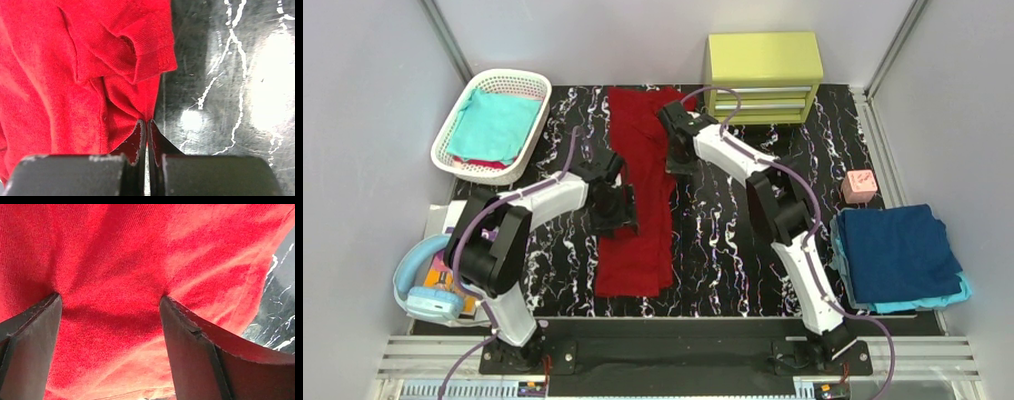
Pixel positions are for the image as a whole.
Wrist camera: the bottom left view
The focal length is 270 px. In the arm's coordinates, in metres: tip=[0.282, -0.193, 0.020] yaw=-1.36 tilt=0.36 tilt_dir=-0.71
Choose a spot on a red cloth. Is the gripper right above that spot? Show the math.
Red cloth: at (124, 204)
Where the gripper would land: (106, 297)
Error right in the picture: about 0.010 m
Error up in the picture: about 0.055 m
Picture right, in the arm's axes = (cos(yaw), sin(yaw)) = (cos(-1.36), sin(-1.36)) = (0.209, -0.978)
Picture up, in the arm's axes = (-sin(yaw), cos(yaw)) = (0.978, 0.209)
Move = error right * picture right + error up * picture up = 0.010 * (0.209, -0.978) + 0.055 * (0.978, 0.209) = (0.056, 0.002) m
New position = tip + move = (0.282, -0.193) + (0.056, 0.002) = (0.338, -0.191) m
Distance to move = sqrt(0.056^2 + 0.002^2) = 0.056 m
Lined up (within 0.02 m)? 0.056 >= 0.02, so no
